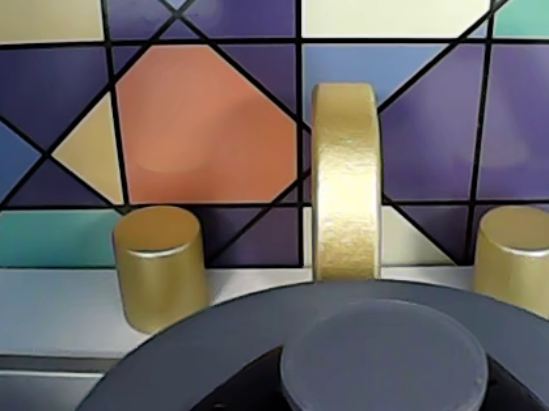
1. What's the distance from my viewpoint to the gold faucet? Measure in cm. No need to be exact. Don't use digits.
twenty-two centimetres
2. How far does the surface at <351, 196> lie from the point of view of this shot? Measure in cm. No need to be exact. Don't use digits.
twenty-two centimetres
